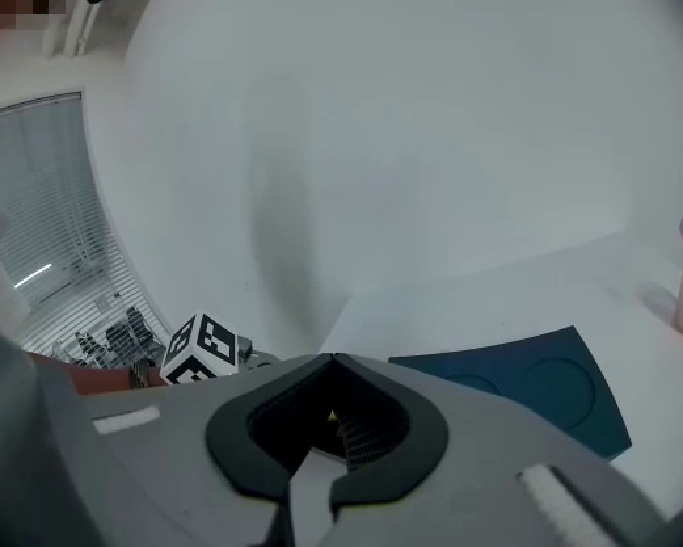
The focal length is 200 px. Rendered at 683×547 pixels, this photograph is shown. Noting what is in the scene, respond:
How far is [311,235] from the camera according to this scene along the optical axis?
0.49 metres

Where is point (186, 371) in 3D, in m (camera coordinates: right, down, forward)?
(-0.156, 0.101, 0.159)

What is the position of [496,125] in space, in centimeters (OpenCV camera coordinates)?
(29.1, -27.3, 25.8)

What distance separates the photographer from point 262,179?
1.481 ft

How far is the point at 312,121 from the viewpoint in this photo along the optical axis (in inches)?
14.69

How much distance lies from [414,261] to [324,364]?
412mm

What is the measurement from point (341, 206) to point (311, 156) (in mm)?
136

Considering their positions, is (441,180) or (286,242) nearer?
(441,180)

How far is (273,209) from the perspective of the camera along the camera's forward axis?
482 millimetres

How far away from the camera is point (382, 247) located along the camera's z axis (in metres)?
0.47

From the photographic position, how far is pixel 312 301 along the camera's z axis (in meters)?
0.57

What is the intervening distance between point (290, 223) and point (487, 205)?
1.486 ft

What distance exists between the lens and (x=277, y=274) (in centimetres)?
56.7

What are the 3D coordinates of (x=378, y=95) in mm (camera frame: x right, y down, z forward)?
(75, -359, 312)

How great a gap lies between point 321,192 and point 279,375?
434 mm

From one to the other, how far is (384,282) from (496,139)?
401 mm

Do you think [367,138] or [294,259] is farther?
[294,259]

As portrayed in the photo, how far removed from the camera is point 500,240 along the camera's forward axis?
356 mm

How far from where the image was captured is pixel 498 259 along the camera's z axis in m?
0.37

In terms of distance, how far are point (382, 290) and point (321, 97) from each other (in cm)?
48.3
